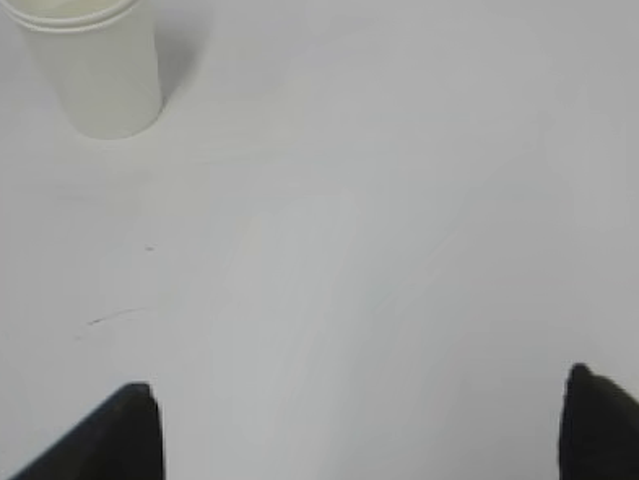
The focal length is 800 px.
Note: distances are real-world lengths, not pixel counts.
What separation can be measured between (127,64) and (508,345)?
0.229m

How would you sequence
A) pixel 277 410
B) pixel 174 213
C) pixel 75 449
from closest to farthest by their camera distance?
pixel 75 449, pixel 277 410, pixel 174 213

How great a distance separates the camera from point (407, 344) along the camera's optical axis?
369 millimetres

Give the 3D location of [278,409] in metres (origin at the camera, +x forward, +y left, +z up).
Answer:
(0.351, 0.018, -0.075)

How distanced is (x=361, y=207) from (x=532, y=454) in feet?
0.505

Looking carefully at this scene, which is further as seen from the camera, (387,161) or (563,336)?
(387,161)

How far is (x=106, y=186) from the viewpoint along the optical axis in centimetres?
43.0

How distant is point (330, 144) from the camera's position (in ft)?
1.463

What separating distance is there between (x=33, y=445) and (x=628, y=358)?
0.265 metres

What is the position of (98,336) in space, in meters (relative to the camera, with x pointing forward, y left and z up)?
(0.375, 0.102, -0.044)

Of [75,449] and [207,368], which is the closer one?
[75,449]

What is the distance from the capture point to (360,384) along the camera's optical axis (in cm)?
35.7

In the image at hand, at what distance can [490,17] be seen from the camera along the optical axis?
0.509 meters

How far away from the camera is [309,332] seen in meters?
0.374

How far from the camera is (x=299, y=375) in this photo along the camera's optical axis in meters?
0.360

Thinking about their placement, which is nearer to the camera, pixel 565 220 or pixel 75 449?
pixel 75 449

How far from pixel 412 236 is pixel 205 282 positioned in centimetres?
10.6

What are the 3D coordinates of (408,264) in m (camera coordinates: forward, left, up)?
(0.396, -0.045, -0.012)

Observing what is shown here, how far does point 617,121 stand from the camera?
0.452 metres

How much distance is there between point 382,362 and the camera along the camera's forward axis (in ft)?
1.192

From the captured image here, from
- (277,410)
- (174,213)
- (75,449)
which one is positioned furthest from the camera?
(174,213)
